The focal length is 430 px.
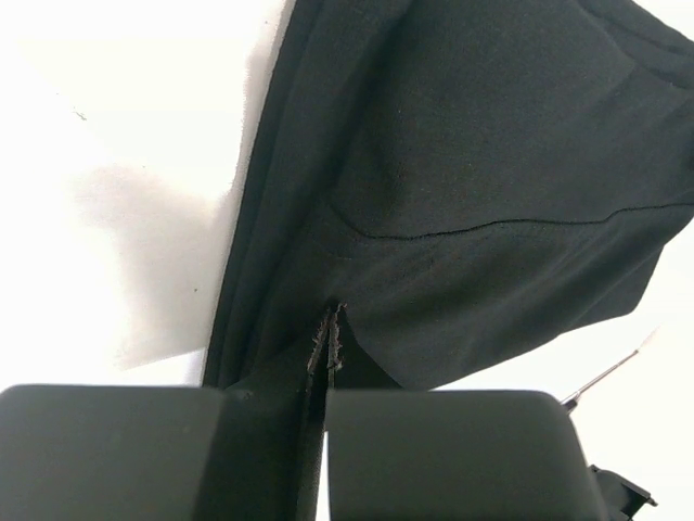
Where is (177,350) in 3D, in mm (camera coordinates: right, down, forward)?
(-49, 24, 122)

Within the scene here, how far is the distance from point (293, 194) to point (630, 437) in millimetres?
902

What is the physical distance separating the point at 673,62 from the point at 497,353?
0.16 meters

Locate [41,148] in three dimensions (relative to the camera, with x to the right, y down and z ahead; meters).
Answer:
(-0.054, -0.020, 0.074)

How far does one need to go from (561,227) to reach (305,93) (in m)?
0.15

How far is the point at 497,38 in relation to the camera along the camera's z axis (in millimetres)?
110

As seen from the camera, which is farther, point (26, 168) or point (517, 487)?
point (26, 168)

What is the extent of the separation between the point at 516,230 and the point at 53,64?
0.515 ft

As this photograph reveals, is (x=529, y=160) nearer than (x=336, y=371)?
No

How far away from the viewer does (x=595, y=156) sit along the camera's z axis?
17.6cm

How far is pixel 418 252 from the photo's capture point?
14.4cm

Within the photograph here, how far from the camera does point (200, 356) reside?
0.422 ft

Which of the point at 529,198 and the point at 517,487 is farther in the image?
the point at 529,198

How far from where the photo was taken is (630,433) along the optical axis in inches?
29.93

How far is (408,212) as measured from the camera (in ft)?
0.42

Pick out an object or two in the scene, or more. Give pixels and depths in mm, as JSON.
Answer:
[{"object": "white tabletop", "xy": [131, 109], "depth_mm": 78}, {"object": "clothing", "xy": [488, 163], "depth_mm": 138}]

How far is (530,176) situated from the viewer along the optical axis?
15.6 centimetres

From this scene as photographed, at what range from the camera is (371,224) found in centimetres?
12.5
